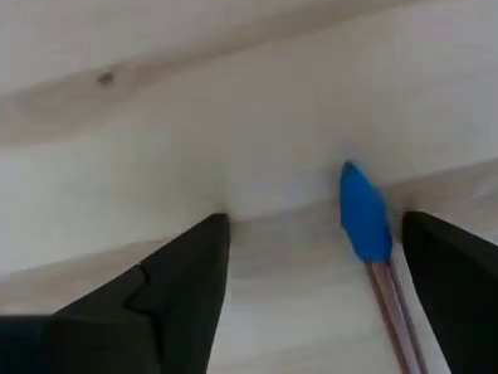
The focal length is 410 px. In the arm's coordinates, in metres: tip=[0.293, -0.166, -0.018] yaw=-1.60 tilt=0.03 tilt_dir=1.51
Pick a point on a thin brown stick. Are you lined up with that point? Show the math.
Thin brown stick: pixel (367, 223)
Going straight down, the gripper lands at: (312, 222)
Offset right in the image ≈ 0.014 m
Offset up in the image ≈ 0.002 m
Image right, in the arm's axes = (cos(yaw), sin(yaw)) = (cos(-1.60), sin(-1.60)) = (-0.029, -1.000)
Image up, in the arm's axes = (-sin(yaw), cos(yaw)) = (1.000, -0.029)
Move = offset right × image right + offset up × image up = 0.014 × (-0.029, -1.000) + 0.002 × (1.000, -0.029) = (0.002, -0.014) m
Target = tip + move = (0.293, -0.166) + (0.002, -0.014) = (0.295, -0.180) m
Distance to move = √(0.002² + (-0.014)²) = 0.014 m
Lined up (within 0.02 m)? 0.014 < 0.02, so yes
